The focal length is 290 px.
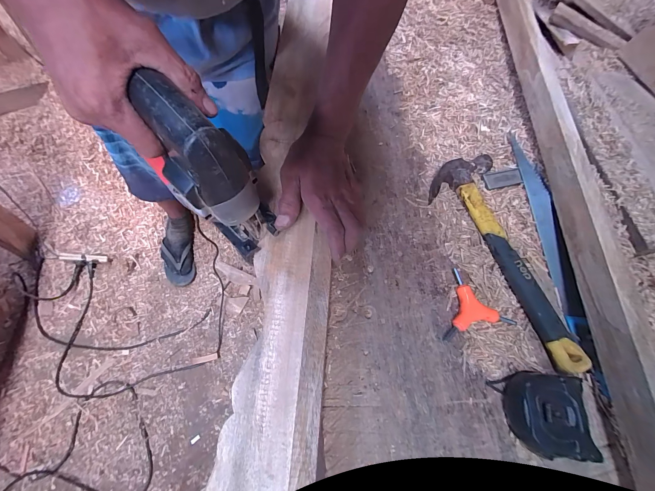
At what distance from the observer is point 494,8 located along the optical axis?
0.650 metres

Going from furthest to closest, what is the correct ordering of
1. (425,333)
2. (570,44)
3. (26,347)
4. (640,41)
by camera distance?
(26,347) → (570,44) → (640,41) → (425,333)

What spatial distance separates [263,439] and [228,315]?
84.6 cm

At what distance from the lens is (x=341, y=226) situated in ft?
1.132

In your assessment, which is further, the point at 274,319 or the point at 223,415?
the point at 223,415

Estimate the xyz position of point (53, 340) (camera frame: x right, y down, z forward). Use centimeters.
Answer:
(-91.6, 31.8, 95.7)

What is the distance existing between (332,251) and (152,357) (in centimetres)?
93.5

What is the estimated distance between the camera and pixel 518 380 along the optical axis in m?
0.341

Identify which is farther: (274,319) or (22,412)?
(22,412)

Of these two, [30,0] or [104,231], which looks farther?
[104,231]

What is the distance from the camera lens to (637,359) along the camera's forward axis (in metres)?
0.321

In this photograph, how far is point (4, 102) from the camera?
1223 mm

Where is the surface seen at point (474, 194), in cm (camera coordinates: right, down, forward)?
(22.3, -7.8, 43.7)

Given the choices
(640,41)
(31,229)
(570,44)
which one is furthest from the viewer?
(31,229)

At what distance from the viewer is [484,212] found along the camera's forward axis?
1.408ft

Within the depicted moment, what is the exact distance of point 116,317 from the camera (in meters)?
1.010

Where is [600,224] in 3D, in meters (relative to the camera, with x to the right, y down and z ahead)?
(0.351, -0.027, 0.369)

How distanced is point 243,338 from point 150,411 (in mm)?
346

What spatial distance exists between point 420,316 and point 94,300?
1.158 m

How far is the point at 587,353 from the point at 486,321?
14.1cm

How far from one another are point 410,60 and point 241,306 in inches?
36.92

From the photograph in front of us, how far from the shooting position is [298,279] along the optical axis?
1.143 feet

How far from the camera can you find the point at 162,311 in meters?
1.035
